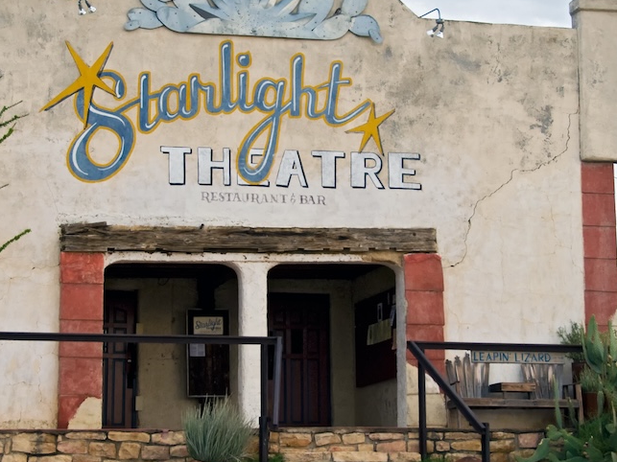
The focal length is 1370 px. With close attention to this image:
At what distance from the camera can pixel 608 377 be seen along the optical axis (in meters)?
13.0

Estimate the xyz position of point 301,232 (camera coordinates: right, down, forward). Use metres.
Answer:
(-0.08, 0.02, 15.35)

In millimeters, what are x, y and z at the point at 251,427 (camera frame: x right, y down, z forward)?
(-534, 1860, 12946)

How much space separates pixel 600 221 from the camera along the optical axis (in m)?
16.1

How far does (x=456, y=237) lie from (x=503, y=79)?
2.00m

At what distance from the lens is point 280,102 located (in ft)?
51.2

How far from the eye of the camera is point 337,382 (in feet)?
60.5

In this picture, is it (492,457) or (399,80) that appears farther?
(399,80)

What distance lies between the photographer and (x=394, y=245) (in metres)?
15.5

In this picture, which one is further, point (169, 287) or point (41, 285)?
point (169, 287)

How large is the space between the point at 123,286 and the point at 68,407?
385 centimetres

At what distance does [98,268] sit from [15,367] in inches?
53.5

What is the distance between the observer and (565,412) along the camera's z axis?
15.2m

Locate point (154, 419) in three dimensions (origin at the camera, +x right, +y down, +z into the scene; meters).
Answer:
(-2.00, 2.45, 17.85)

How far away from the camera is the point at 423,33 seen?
1602 cm

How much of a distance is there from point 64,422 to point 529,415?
5.11 metres

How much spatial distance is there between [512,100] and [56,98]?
5308 millimetres

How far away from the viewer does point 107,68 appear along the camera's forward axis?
15.2m

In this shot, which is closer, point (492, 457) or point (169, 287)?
point (492, 457)

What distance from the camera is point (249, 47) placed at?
15.6m

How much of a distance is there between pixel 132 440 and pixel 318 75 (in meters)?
5.21
